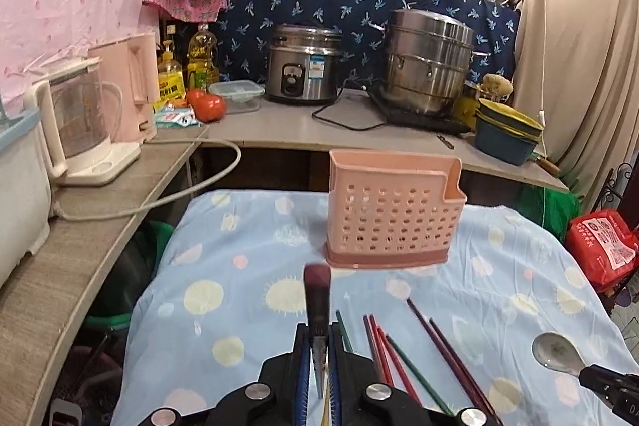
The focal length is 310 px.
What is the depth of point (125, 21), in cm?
65.3
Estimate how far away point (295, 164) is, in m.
0.83
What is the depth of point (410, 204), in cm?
36.9
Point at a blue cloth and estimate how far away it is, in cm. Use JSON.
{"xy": [344, 1], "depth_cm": 86.7}
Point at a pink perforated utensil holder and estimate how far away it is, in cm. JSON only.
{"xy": [394, 205], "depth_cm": 36.6}
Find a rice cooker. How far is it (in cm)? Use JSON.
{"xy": [302, 55], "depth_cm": 78.5}
